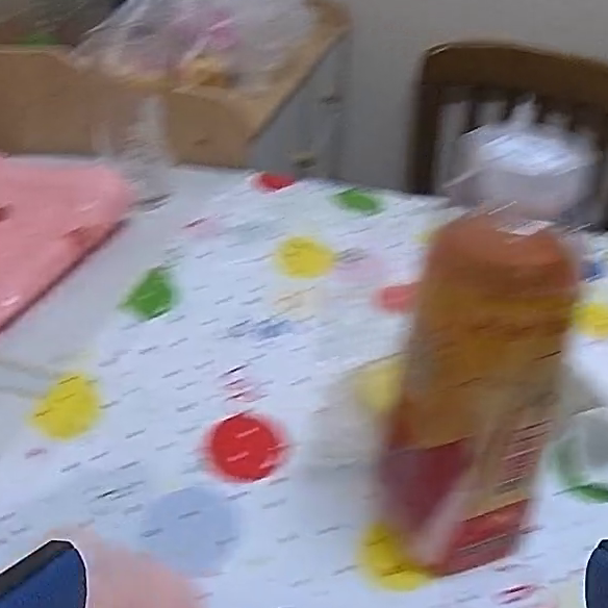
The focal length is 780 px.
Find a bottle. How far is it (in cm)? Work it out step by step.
Location: (475, 412)
Opposite edges: (411, 332), (561, 367)
Size in the image = √((561 − 411)² + (367 − 332)²) = 154 px
Actual size ≈ 5.8 cm
Depth = focal length × actual size / size in the image = 780 × 5.8 / 154 = 29.4 cm
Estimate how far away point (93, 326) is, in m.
0.474
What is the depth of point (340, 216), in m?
0.621
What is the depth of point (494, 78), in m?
1.155
